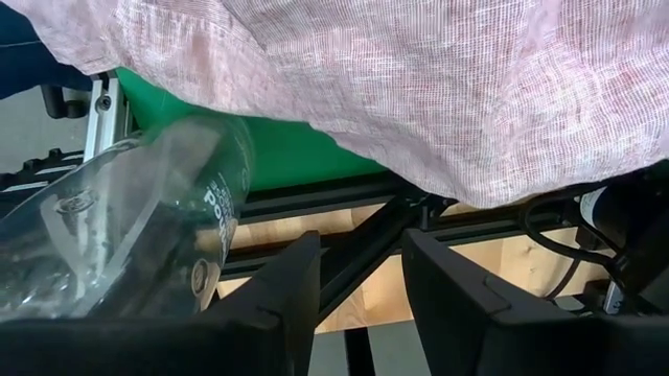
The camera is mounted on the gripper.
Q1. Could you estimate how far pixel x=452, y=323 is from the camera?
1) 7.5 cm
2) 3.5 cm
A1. 1)

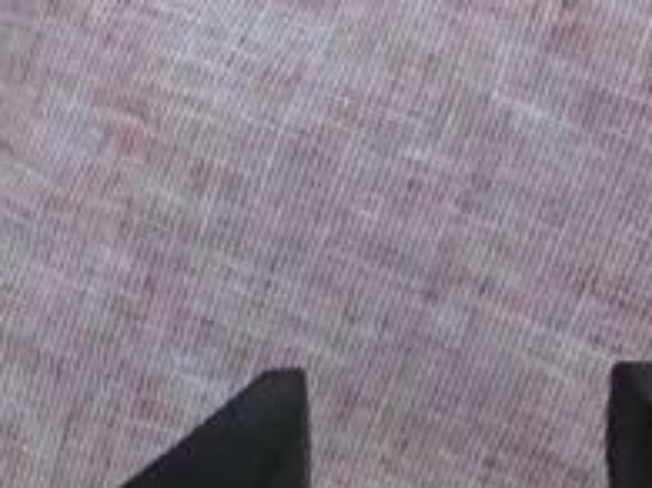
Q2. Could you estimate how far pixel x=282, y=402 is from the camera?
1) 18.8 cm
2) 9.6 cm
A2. 2)

